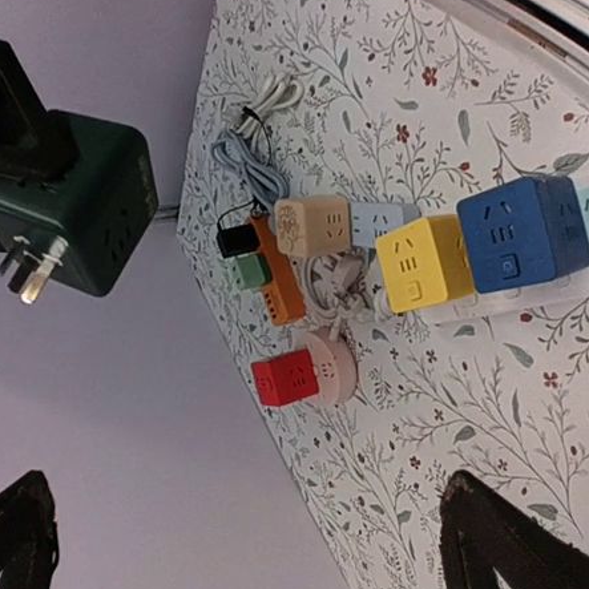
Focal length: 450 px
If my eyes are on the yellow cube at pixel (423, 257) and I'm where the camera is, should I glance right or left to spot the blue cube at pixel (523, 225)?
Right
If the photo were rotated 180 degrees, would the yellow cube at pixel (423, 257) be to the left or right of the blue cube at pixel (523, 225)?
Right
